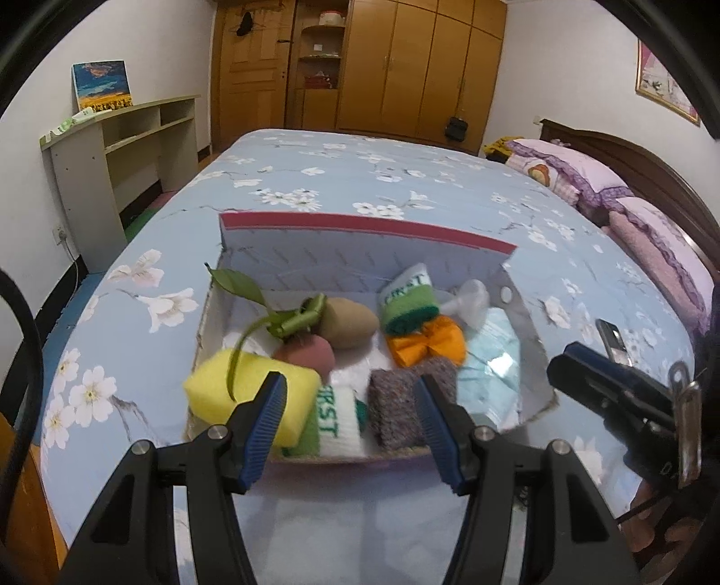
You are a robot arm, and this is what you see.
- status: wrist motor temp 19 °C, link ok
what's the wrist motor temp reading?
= The wrist motor temp is 19 °C.
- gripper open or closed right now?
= Open, jaws apart
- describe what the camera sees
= A gripper is over a bed with a floral cover, facing an open box of mixed soft and colourful items, with a desk and wooden cupboards in the background.
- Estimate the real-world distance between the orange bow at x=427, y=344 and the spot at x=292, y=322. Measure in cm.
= 11.8
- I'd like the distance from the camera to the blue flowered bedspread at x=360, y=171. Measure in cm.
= 62.1
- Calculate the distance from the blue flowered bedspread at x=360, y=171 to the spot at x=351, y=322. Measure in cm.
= 53.6
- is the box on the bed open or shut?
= The box is open, with its contents visible from above.
